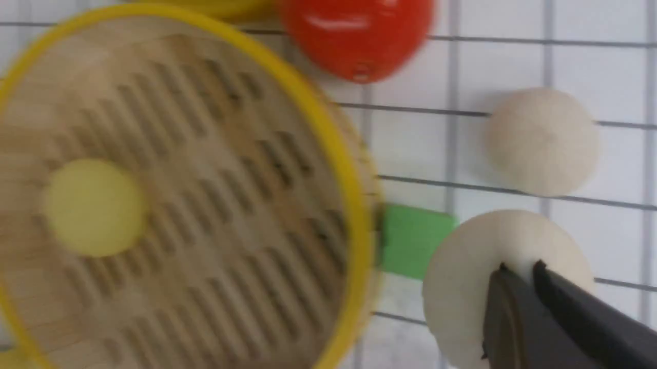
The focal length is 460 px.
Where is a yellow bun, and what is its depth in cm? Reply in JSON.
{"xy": [94, 205], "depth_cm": 25.6}
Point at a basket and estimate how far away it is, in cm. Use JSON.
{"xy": [147, 90], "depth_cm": 28.8}
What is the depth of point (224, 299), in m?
0.281
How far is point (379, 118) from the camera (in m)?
0.278
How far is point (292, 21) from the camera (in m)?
0.224
